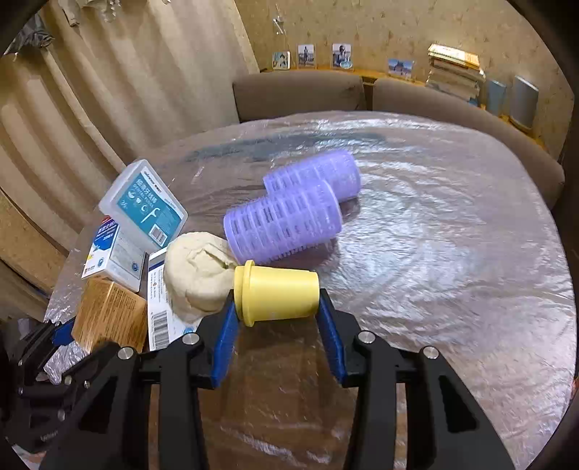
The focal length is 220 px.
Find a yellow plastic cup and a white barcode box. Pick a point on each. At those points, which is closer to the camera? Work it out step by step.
Yellow plastic cup: at (264, 293), depth ≈ 10.5 cm
White barcode box: at (165, 327), depth ≈ 13.2 cm
Compare the depths: 10.5 < 13.2
Answer: yellow plastic cup
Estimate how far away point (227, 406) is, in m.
0.11
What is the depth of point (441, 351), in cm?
9.4
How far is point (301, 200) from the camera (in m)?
0.13
